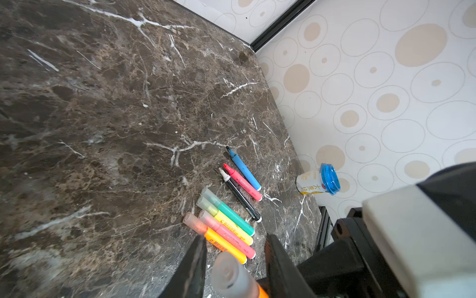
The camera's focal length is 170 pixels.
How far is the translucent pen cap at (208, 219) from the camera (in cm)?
26.2
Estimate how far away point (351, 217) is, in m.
0.139
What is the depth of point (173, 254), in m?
0.212
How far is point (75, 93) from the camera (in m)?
0.189
